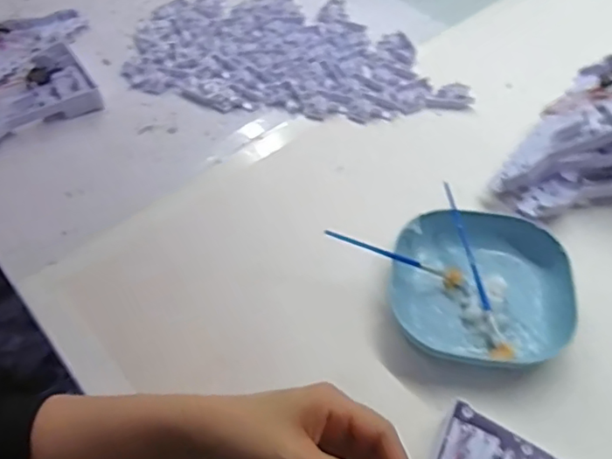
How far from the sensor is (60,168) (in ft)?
2.03

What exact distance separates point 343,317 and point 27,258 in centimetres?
29.5

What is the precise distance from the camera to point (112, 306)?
0.51 metres

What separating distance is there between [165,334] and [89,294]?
7.8 centimetres

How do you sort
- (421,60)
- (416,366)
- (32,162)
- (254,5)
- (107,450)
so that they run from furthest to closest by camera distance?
(254,5)
(421,60)
(32,162)
(416,366)
(107,450)

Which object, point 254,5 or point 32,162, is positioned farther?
point 254,5

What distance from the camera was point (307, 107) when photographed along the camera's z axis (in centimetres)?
65.4

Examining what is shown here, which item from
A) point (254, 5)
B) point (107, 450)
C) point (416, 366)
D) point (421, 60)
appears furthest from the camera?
point (254, 5)

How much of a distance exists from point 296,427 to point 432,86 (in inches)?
17.46

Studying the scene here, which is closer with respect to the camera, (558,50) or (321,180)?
(321,180)

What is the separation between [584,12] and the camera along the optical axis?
2.455 ft

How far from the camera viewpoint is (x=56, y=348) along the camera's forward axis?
1.560 feet

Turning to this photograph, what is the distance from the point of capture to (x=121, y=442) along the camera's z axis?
0.37 m

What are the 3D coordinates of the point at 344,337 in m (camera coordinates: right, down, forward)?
(0.032, 0.090, 0.493)

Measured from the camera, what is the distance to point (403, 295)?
1.621 ft

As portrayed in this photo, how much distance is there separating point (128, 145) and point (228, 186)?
0.424 ft

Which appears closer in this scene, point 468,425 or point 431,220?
point 468,425

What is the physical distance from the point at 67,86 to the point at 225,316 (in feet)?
1.16

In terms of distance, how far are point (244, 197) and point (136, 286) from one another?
0.447ft

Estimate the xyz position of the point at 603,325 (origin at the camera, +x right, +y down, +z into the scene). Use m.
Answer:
(0.234, 0.076, 0.467)

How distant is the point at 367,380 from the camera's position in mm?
466

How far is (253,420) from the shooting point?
346 mm

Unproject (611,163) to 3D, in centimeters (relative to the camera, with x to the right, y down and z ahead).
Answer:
(27.5, -5.9, 53.6)
